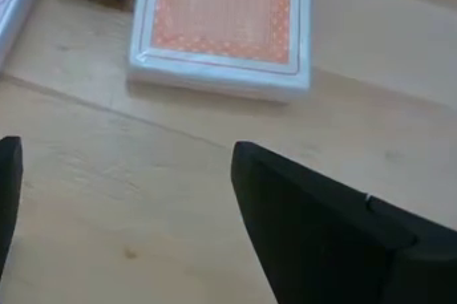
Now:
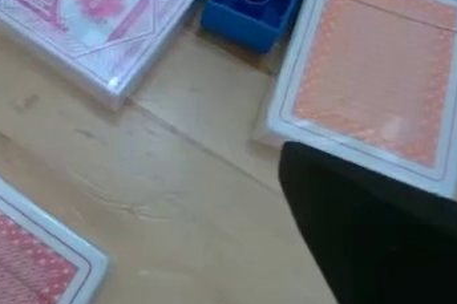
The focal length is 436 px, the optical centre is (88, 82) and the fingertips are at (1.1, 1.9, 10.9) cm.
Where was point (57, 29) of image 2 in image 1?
out of view
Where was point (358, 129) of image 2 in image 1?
[215, 44]
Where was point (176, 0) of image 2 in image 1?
out of view
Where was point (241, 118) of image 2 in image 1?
[115, 63]
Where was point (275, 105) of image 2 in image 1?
[134, 41]
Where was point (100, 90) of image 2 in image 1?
out of view
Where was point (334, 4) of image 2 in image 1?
out of view
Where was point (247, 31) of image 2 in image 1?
out of view
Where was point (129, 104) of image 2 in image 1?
[3, 78]
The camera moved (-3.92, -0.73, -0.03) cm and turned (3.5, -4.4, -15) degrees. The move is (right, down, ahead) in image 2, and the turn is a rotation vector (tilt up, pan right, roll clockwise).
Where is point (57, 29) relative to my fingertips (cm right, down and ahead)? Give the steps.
Match in image 1: out of view, so can't triangulate
Estimated depth: about 18.3 cm
Right of the camera = (x - centre x) * depth / focal length = (57 - 88) * 18.3 / 436 = -1.3 cm
Down from the camera = (y - centre y) * depth / focal length = (29 - 82) * 18.3 / 436 = -2.2 cm
From the fingertips = (right, down, depth) - fingertips = (-1.3, -2.2, 18.3) - (1.1, 1.9, 10.9) = (-2.4, -4.1, 7.4) cm
Is that point where the fingertips would close? no
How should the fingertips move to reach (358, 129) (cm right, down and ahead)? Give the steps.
Match in image 1: (215, 44)
Lens distortion: small
Without the rotation = (215, 44) rotated by (-3.5, 4.4, 15) degrees = (254, 109)
Parallax in x = 254 - 358 = -104 px
Pixels from centre = 254 - 88 = 166 px
Depth = (focal length * move right - pixels from centre * move ahead) / parallax = (436 * (-3.92) - 166 * (-0.03)) / (-104) = (-1709.12 - (-4.98)) / (-104) = -1704.14 / (-104) = 16.4 cm
Right of the camera = (x - centre x) * depth / focal length = (358 - 88) * 16.4 / 436 = 10.2 cm
Down from the camera = (y - centre y) * depth / focal length = (129 - 82) * 16.4 / 436 = 1.8 cm
From the fingertips = (right, down, depth) - fingertips = (10.2, 1.8, 16.4) - (1.1, 1.9, 10.9) = (9.1, -0.1, 5.5) cm
Is that point where the fingertips would close? no
